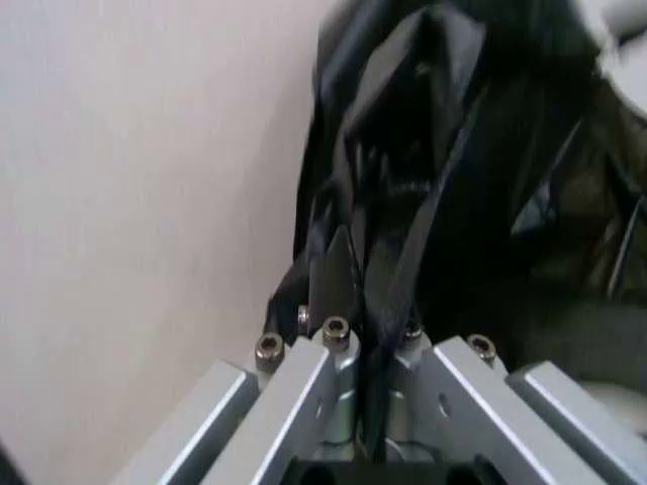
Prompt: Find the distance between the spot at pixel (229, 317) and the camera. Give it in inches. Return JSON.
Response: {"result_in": 15.7}

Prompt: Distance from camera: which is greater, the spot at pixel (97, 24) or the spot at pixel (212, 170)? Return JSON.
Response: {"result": "spot at pixel (212, 170)"}

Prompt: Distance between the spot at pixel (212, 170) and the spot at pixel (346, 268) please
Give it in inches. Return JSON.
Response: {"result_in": 9.1}

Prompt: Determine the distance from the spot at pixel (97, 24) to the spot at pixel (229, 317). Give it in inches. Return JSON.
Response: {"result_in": 10.0}

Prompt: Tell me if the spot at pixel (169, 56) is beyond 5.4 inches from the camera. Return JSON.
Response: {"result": true}

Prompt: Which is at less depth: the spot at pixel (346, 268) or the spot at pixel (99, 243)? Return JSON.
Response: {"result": "spot at pixel (346, 268)"}

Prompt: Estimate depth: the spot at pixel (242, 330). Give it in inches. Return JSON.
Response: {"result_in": 16.1}

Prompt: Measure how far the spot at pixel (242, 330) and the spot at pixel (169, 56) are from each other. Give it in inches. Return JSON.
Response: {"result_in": 9.7}

